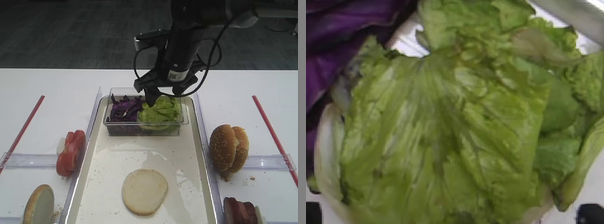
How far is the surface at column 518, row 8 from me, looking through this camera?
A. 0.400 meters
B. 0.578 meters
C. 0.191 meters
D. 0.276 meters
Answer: C
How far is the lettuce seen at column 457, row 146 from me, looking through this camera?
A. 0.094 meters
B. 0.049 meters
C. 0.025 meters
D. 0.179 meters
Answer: D
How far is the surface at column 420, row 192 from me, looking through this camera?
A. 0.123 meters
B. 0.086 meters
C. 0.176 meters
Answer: C
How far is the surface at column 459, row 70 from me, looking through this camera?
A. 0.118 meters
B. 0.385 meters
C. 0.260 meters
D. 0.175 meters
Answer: D
